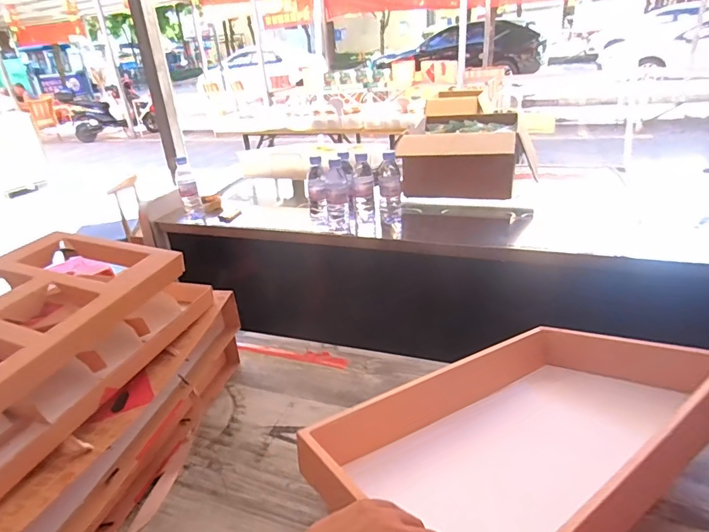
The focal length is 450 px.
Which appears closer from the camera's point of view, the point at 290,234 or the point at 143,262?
the point at 143,262

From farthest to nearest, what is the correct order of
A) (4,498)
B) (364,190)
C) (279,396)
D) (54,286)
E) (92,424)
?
(364,190), (279,396), (54,286), (92,424), (4,498)

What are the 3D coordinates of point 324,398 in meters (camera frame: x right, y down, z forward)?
(-0.052, 0.219, 0.753)

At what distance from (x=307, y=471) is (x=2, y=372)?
337 mm

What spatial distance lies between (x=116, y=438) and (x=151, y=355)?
12.7 centimetres

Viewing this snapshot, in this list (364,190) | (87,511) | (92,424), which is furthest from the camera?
(364,190)

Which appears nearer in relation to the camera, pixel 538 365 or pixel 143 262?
pixel 143 262

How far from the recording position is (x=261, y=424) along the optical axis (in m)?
0.703

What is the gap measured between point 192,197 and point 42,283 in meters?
0.777

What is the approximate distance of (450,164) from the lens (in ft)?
4.252

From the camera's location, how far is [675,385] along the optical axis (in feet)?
2.134

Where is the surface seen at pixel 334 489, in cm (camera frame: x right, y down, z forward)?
(-2.2, 23.3, 47.5)

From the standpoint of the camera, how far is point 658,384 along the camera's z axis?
2.186 ft

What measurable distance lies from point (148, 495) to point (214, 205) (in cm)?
100.2

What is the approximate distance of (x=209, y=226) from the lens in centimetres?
132.5

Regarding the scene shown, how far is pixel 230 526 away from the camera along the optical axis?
0.551 m

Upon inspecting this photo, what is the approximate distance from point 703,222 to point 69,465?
7.682ft

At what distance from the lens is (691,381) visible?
632mm

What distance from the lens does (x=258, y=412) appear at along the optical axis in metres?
0.726

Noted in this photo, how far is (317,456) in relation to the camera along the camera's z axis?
1.628 ft

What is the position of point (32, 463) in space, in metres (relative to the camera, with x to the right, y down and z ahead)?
(-0.333, 0.204, 0.455)

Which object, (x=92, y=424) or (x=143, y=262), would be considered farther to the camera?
(x=143, y=262)

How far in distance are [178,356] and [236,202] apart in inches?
36.62
